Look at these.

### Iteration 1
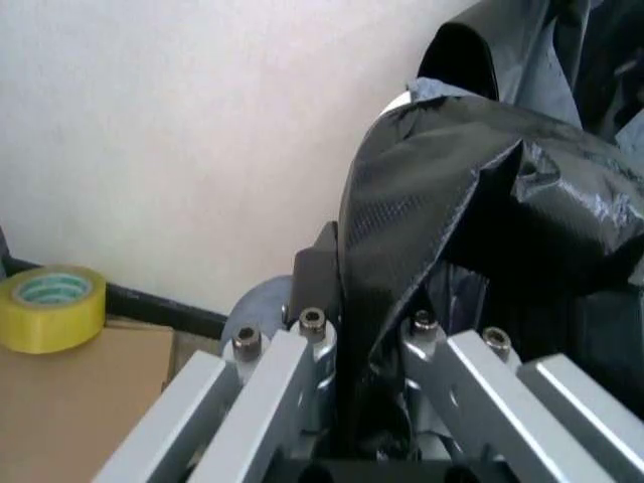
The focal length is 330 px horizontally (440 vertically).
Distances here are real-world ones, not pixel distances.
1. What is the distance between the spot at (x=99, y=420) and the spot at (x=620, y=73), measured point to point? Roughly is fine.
About 61 centimetres.
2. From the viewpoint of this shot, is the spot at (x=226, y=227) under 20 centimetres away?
No.
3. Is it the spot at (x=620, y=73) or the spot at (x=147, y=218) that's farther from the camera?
The spot at (x=147, y=218).
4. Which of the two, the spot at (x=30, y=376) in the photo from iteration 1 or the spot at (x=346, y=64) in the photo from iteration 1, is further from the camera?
The spot at (x=30, y=376) in the photo from iteration 1.

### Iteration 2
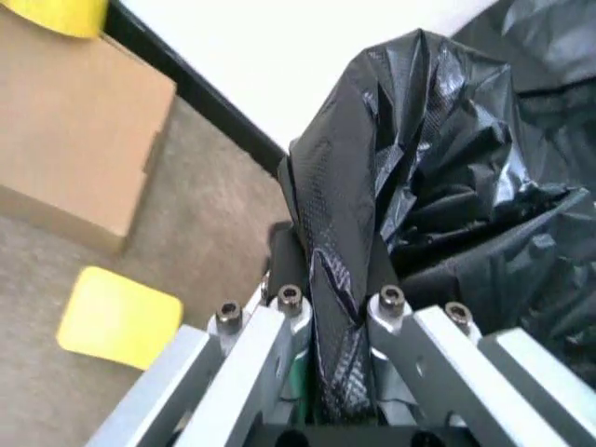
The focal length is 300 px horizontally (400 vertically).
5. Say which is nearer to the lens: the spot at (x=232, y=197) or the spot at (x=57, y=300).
The spot at (x=57, y=300).
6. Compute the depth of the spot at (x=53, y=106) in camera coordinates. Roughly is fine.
About 32 centimetres.
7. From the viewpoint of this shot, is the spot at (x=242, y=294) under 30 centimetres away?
No.
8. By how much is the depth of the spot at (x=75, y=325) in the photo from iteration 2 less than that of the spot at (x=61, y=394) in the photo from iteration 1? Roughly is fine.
9 centimetres.
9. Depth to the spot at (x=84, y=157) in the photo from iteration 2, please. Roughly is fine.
About 32 centimetres.
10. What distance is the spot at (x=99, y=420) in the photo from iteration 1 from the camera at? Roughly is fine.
About 40 centimetres.
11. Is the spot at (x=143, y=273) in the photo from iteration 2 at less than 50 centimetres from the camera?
Yes.
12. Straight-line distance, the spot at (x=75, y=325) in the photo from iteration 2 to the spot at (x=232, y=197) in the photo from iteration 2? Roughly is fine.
About 24 centimetres.
